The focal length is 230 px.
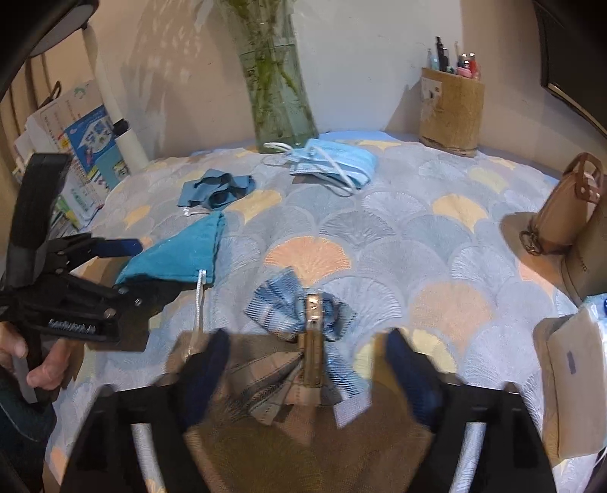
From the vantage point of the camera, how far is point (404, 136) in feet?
0.981

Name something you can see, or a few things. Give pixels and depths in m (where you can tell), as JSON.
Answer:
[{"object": "patterned tablecloth", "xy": [379, 228], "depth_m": 0.171}, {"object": "metal clip", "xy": [313, 347], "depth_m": 0.115}, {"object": "pouch", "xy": [182, 254], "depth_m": 0.153}, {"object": "brown bag", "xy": [565, 212]}, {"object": "dark blue cloth", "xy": [216, 190], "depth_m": 0.214}, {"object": "pen holder", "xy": [451, 110], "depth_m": 0.198}]

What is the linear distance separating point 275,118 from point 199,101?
179mm

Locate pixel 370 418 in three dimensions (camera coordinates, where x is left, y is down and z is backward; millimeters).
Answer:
(-31, 72, -93)

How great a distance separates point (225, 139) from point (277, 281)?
37.4 cm

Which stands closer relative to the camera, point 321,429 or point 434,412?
point 434,412

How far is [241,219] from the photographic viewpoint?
0.203 metres

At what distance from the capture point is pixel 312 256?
6.40 inches

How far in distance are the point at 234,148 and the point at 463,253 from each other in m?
0.370

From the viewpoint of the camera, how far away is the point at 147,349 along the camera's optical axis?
0.434 ft

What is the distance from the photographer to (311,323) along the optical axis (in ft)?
0.391

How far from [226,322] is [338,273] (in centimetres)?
7.8

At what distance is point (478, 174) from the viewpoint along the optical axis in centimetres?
20.1

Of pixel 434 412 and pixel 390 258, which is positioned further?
pixel 390 258

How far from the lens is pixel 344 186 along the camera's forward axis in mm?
208

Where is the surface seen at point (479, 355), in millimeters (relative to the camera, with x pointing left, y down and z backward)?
(-98, 49, -99)

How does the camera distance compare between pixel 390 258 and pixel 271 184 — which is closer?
pixel 390 258

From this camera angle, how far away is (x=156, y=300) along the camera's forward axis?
13.7 centimetres
